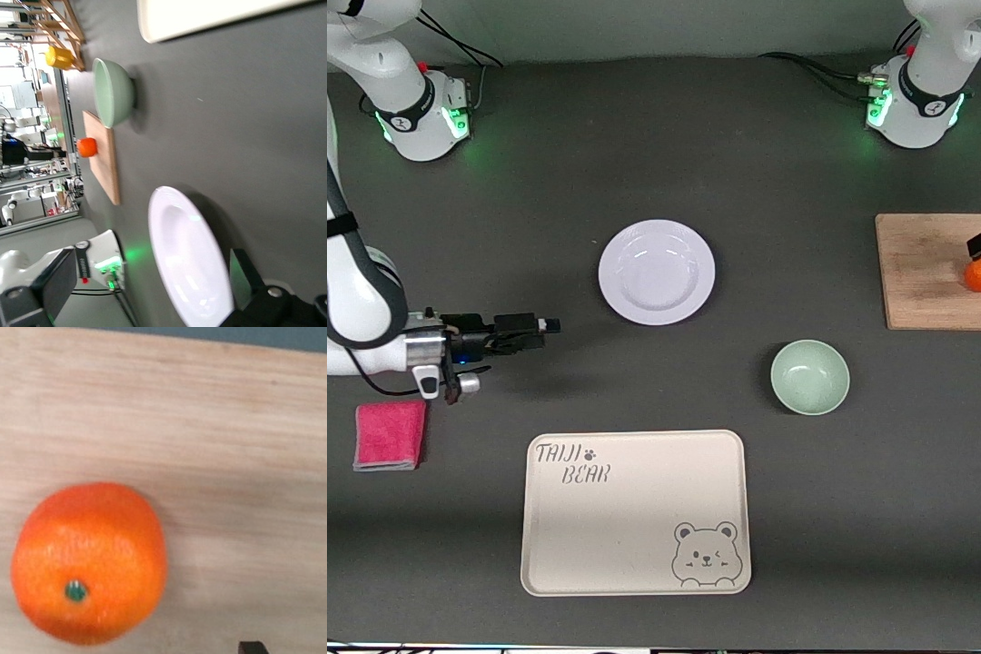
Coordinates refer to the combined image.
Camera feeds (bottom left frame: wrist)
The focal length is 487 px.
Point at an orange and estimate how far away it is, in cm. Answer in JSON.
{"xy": [90, 578], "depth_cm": 19.3}
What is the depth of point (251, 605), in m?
0.25
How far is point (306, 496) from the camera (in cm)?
23.3
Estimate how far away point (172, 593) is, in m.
0.25
